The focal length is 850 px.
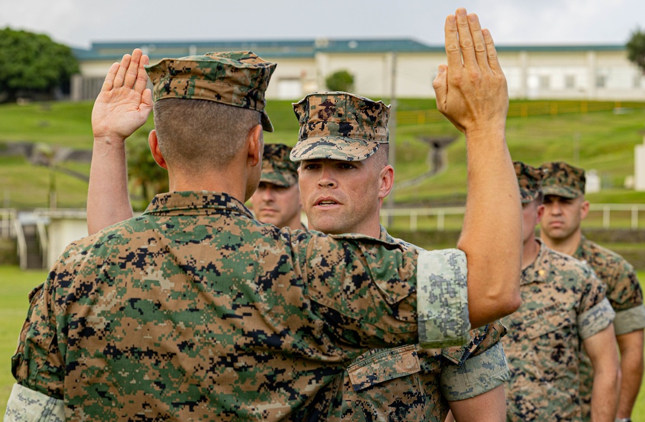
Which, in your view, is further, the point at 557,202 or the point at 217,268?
the point at 557,202

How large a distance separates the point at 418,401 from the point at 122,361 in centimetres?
149

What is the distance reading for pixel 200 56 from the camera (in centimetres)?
256

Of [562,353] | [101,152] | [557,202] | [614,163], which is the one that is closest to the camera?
[101,152]

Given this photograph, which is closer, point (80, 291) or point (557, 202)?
point (80, 291)

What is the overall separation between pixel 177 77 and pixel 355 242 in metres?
0.75

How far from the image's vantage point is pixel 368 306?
226cm

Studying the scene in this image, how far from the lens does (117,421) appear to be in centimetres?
243

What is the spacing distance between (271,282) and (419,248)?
24.4 inches

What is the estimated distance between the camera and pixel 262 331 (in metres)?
2.34

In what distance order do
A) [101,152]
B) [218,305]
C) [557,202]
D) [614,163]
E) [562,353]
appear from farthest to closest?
[614,163] > [557,202] > [562,353] > [101,152] > [218,305]

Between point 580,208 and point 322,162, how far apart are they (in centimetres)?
412

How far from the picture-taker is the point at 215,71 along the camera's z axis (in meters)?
2.51

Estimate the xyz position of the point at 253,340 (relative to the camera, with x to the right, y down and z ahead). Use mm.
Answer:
(-191, 358, 2337)

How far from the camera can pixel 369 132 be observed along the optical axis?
13.5 ft

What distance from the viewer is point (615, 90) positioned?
260 feet

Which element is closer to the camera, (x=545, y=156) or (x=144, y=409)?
(x=144, y=409)

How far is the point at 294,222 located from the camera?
23.0 ft

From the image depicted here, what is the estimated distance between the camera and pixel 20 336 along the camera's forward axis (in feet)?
8.30

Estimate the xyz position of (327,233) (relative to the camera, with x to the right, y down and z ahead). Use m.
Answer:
(0.02, 0.11, 4.05)

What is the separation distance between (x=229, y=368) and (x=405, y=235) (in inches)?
1154

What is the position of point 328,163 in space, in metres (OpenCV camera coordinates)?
(0.03, -0.23, 4.11)

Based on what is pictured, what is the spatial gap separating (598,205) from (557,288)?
31987 mm
